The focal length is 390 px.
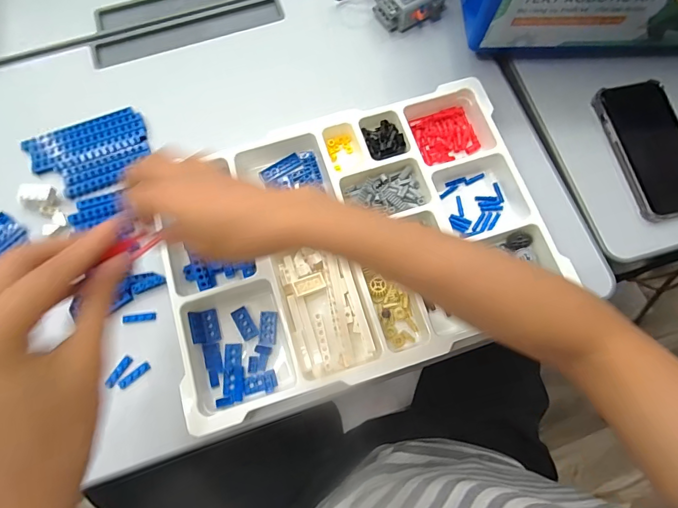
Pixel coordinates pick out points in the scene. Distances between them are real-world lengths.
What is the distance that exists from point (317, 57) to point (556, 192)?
0.332 meters

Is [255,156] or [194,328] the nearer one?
[194,328]

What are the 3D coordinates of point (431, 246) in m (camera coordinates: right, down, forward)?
(0.067, -0.006, 0.279)

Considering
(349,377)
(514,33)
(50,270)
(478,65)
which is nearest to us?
(50,270)

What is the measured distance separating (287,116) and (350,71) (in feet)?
0.325

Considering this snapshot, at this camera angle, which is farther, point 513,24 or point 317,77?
point 317,77

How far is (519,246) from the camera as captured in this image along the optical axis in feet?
1.295

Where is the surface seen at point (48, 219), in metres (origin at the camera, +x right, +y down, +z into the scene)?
(-0.308, -0.036, 0.411)

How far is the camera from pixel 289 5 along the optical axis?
0.494 metres

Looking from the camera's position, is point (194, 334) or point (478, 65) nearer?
point (194, 334)

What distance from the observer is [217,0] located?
512 mm

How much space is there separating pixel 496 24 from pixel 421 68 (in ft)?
0.319

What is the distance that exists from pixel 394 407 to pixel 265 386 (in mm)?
268

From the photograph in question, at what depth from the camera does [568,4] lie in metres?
0.390

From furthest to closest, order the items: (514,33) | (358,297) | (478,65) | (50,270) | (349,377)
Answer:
(478,65)
(514,33)
(358,297)
(349,377)
(50,270)

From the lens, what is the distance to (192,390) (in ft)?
1.119

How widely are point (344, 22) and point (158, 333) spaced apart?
42.9cm

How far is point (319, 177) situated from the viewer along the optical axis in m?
0.421

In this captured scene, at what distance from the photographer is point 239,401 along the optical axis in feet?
1.188

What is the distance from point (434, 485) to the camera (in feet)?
1.150

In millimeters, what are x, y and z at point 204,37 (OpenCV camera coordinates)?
(-173, -279, 498)

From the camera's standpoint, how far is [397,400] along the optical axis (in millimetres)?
569

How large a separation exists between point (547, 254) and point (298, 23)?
1.333ft
